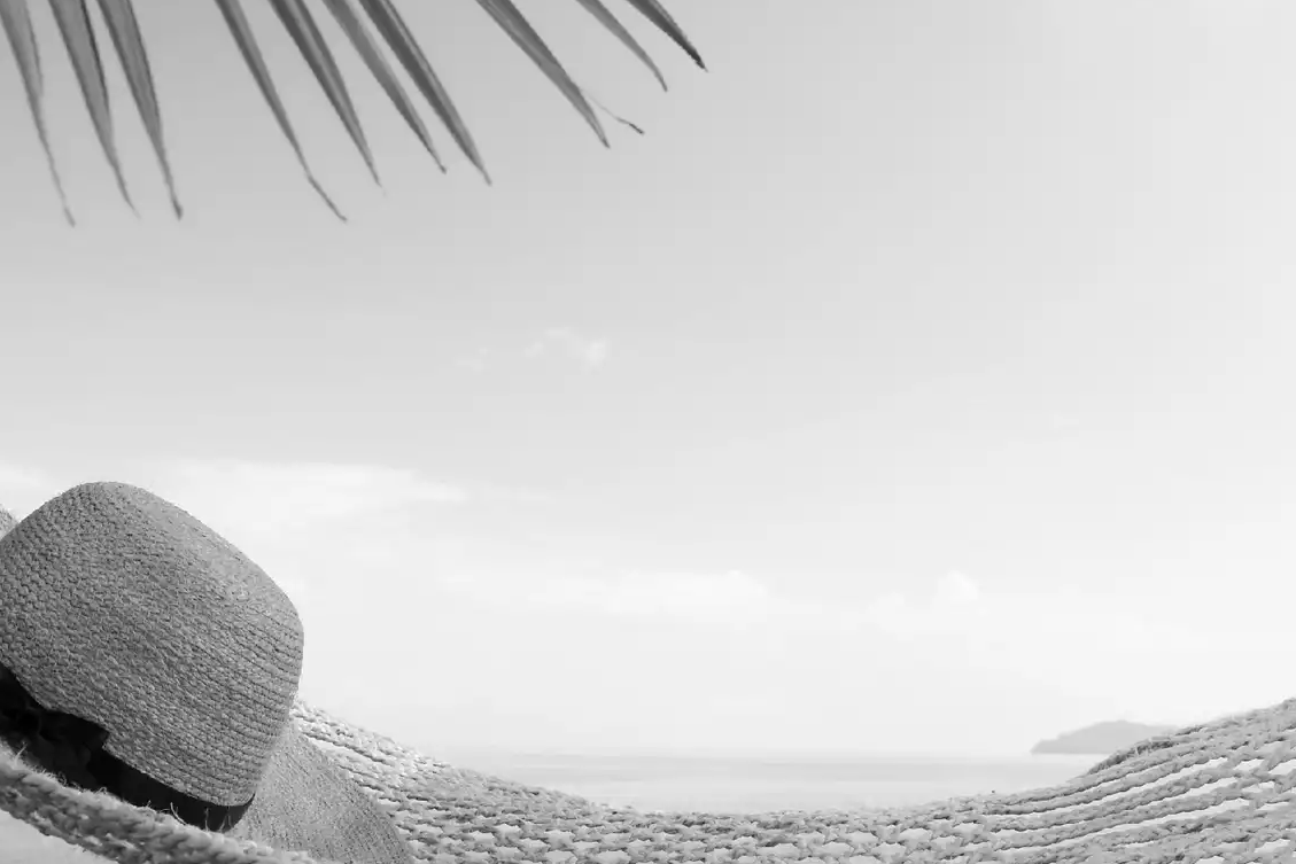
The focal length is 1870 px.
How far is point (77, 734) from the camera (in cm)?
90.1
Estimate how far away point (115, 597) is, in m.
0.929
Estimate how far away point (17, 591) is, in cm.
91.9
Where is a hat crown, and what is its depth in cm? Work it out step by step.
Position in the image: (144, 632)
Edge pixels: (7, 535), (280, 733)
Apparent size = √((280 − 7)² + (733 − 535)²) = 337 px
Real size ≈ 16.8 cm
Depth = focal length × real size / apparent size = 1870 × 16.8 / 337 = 93.2 cm
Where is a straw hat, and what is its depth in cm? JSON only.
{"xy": [82, 645], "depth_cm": 91.6}
